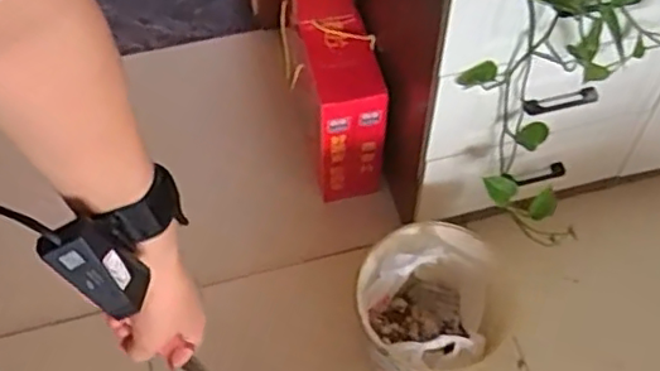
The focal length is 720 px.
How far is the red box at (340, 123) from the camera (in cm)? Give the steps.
Endpoints: (309, 23), (338, 200)
Physical span: about 31.2 cm
Apparent span = sqrt((338 - 309)^2 + (200 - 23)^2) = 179 px
Distance from the camera = focal length * physical span / apparent span = 720 * 31.2 / 179 = 125.5 cm
